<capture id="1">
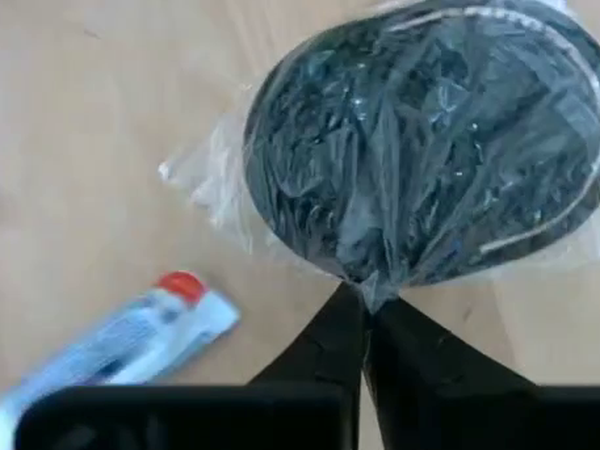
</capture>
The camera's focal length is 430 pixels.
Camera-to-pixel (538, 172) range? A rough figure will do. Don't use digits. four inches
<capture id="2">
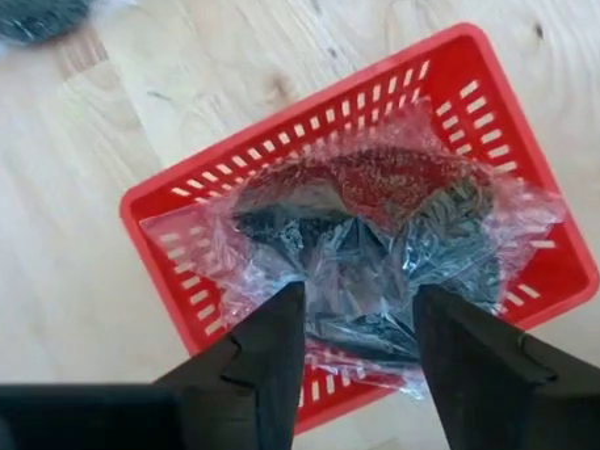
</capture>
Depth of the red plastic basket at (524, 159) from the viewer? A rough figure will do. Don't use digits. six inches
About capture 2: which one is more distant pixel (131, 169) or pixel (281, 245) pixel (131, 169)
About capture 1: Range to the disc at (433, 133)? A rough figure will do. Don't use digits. four inches
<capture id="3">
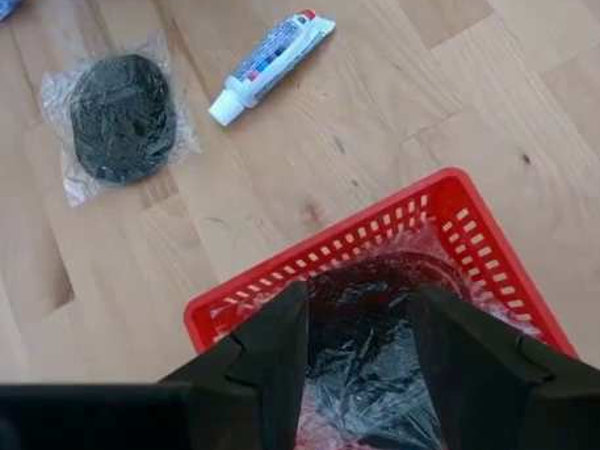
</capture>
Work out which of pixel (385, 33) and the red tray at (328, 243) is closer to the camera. the red tray at (328, 243)
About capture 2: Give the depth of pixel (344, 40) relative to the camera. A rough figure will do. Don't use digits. nine inches
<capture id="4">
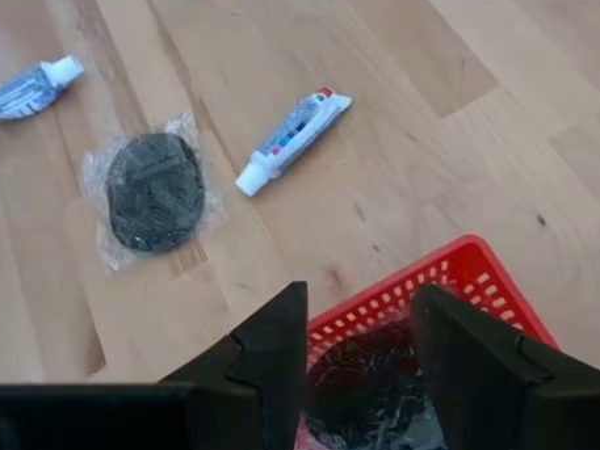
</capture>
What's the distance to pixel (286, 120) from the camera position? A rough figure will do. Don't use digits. twelve inches
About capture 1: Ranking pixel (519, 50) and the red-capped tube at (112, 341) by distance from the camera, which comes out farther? the red-capped tube at (112, 341)
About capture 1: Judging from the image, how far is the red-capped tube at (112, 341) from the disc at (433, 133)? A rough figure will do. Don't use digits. five inches
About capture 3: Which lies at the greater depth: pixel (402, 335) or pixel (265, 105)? pixel (265, 105)
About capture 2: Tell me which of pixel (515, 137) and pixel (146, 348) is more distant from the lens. pixel (146, 348)
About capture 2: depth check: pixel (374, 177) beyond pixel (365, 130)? no
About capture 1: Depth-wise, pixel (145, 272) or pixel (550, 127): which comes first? pixel (550, 127)
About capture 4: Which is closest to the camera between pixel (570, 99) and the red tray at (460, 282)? the red tray at (460, 282)
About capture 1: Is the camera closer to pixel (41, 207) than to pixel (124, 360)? no
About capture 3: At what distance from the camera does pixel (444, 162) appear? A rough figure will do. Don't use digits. ten inches
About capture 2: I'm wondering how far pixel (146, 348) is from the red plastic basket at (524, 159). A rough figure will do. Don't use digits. eight inches
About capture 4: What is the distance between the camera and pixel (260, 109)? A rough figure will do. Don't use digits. thirteen inches
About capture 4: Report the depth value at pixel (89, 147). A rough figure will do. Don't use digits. fourteen inches
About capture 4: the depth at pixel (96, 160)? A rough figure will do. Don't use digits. fourteen inches
